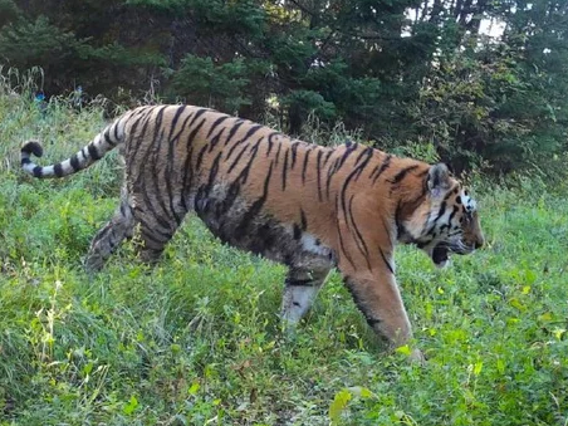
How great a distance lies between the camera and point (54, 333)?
4.12m

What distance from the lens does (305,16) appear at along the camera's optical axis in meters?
11.7

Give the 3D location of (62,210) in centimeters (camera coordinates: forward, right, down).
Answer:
(611, -192, -2)

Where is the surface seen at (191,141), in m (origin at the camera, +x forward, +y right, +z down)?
(5.54, -0.72, -0.56)

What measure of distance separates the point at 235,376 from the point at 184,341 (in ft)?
1.88

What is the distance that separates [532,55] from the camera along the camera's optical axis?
12.1 meters

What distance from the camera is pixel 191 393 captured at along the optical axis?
3569 millimetres

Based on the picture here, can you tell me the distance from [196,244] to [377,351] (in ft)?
7.06

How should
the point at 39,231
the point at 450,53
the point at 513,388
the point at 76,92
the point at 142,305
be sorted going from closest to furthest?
the point at 513,388, the point at 142,305, the point at 39,231, the point at 76,92, the point at 450,53

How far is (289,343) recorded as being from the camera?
15.2 feet

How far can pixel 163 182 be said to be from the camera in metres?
5.55

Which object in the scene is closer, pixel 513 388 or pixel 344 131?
pixel 513 388

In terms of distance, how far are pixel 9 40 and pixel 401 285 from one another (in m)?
6.19

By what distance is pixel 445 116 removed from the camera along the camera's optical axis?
11.7m

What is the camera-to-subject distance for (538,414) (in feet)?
10.3

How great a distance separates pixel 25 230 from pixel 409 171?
3.02 m

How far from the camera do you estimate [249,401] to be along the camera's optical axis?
3884 mm

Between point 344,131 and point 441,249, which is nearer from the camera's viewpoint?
point 441,249

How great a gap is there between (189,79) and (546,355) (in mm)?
6804

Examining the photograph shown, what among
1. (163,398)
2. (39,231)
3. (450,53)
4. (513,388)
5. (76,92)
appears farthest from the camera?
(450,53)

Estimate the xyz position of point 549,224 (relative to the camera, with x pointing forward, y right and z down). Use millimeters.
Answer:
(8419, 3089, 131)

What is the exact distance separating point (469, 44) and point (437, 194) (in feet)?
25.3
